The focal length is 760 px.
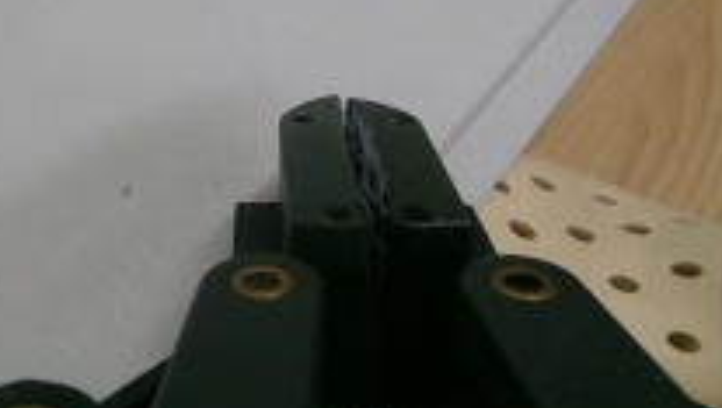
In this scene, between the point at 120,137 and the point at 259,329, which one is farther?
the point at 120,137

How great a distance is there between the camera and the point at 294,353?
6.3 centimetres

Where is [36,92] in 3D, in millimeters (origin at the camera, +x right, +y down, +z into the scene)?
(-45, -15, 99)

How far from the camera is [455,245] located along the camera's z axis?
0.261 feet

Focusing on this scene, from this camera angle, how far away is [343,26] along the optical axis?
122 mm

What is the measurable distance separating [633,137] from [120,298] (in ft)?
1.127

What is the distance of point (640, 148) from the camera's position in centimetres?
39.2

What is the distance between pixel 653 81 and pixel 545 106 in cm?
31.1

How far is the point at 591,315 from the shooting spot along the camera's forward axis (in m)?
0.070

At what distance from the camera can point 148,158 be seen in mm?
102

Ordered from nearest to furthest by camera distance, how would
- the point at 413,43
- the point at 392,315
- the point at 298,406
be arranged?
the point at 298,406, the point at 392,315, the point at 413,43

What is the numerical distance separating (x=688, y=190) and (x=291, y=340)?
37.0 cm

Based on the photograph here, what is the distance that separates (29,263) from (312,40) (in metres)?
0.055

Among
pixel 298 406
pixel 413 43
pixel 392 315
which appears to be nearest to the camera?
pixel 298 406

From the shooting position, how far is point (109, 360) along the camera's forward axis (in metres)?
0.091

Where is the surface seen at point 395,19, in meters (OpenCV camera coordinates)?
(0.006, -0.031, 0.127)

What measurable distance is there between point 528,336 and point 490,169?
58mm

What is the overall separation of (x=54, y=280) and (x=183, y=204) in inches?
0.78

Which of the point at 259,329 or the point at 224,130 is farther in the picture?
the point at 224,130

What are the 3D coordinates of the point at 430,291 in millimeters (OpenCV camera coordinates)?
(7, 9, 81)

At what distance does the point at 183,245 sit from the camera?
100mm

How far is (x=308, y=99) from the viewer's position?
0.379ft

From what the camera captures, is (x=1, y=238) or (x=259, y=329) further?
(x=1, y=238)
